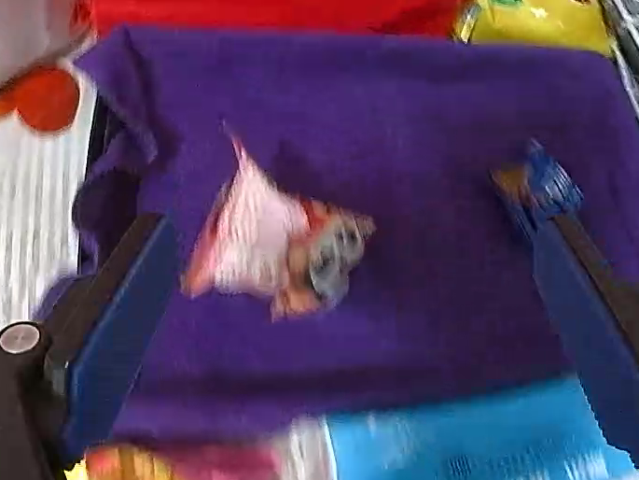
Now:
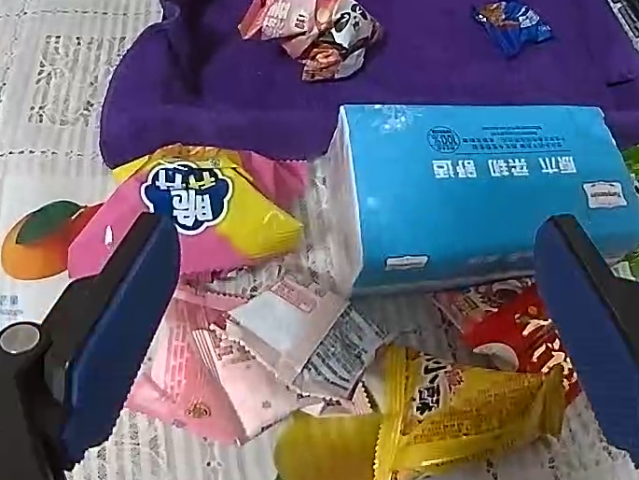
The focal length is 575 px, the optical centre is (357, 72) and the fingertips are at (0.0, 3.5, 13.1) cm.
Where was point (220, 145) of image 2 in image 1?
[172, 449]
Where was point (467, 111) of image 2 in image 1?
[483, 411]
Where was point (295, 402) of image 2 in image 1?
out of view
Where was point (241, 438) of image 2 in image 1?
out of view
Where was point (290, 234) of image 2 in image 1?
out of view
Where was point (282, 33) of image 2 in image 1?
[241, 289]
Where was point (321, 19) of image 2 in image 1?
[294, 261]
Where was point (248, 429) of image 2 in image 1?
out of view
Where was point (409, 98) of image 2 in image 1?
[408, 357]
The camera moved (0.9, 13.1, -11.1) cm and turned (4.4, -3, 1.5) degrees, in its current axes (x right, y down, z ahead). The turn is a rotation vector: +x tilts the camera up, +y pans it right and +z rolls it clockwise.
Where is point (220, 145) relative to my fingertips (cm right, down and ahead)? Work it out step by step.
Match in image 1: (172, 449)
Lens distortion: too large to triangulate
Depth by eye ~ 29.5 cm
Right of the camera ~ -7.2 cm
Down from the camera ~ 3.8 cm
Offset = (right, down, depth) - fingertips = (-7.2, 3.8, 29.5) - (0.0, 3.5, 13.1) = (-7.2, 0.3, 16.4) cm
Would closing now pinch that exact spot? no
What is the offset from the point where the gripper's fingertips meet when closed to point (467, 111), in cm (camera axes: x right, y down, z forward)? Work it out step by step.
Match in image 1: (483, 411)
Lens distortion: too large to triangulate
Depth by eye ~ 29.2 cm
Right of the camera = (x - centre x) * depth / focal length = (467 - 357) * 29.2 / 575 = 5.6 cm
Down from the camera = (y - centre y) * depth / focal length = (111 - 72) * 29.2 / 575 = 2.0 cm
Offset = (right, down, depth) - fingertips = (5.6, 2.0, 29.2) - (0.0, 3.5, 13.1) = (5.6, -1.5, 16.1) cm
Would closing now pinch that exact spot? no
